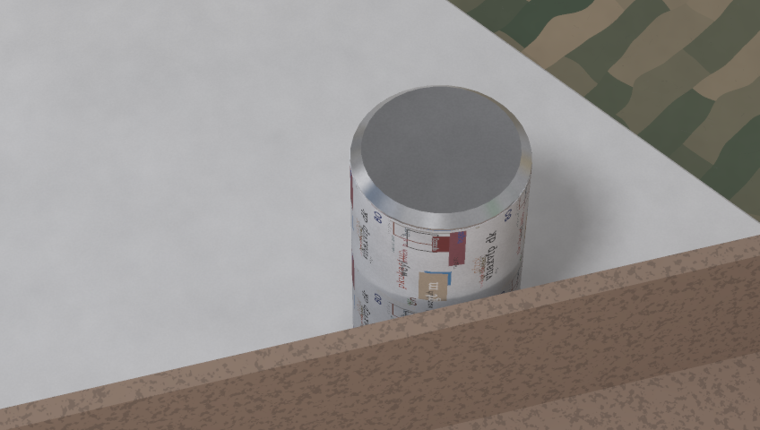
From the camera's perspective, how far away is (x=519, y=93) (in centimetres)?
93.8

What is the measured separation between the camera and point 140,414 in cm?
76.6

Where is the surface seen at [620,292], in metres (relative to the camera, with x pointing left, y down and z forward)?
(-0.090, 0.029, 0.789)

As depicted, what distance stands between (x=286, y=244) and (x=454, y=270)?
13.6 cm

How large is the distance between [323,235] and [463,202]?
152 mm

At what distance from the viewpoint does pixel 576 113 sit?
3.054 feet

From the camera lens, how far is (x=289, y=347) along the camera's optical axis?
77.1 cm

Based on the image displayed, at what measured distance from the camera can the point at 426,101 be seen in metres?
0.778

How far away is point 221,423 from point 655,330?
17.1 cm

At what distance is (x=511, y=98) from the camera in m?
0.936

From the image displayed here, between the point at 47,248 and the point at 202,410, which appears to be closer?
the point at 202,410

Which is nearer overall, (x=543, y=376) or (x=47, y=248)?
(x=543, y=376)

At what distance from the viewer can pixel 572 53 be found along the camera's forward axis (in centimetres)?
188.8

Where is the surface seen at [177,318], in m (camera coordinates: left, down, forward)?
(0.083, 0.042, 0.868)

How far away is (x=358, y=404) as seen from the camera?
80.3cm

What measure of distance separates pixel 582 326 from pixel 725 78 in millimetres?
1106

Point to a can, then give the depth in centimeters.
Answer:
(436, 202), 75.1 centimeters

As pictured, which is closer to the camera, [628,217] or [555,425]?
[555,425]
